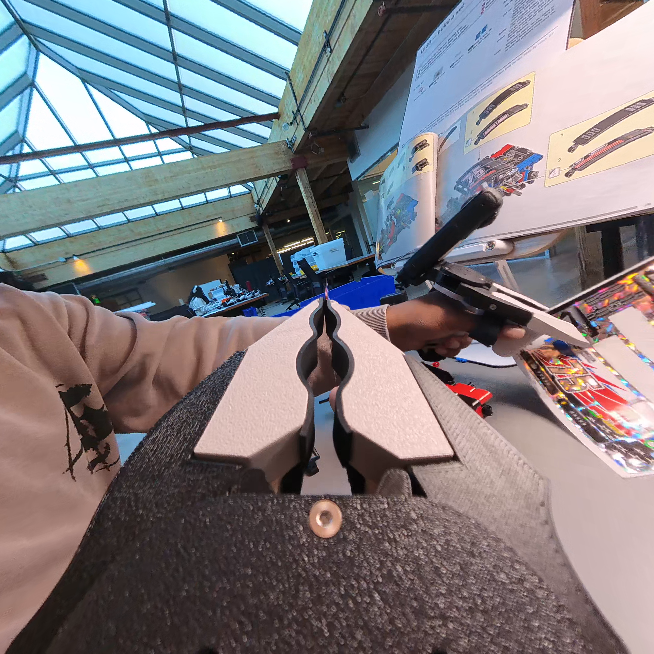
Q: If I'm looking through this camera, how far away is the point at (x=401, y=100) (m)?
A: About 4.518 m from the camera.
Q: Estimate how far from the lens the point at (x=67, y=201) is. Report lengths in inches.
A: I'd say 167.3 in.
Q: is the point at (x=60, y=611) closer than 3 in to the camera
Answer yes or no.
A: Yes.
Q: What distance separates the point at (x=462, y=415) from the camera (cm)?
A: The depth is 7.4 cm.
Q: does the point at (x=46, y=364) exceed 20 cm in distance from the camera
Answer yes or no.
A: Yes.
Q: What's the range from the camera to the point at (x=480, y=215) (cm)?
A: It's about 26.6 cm away.
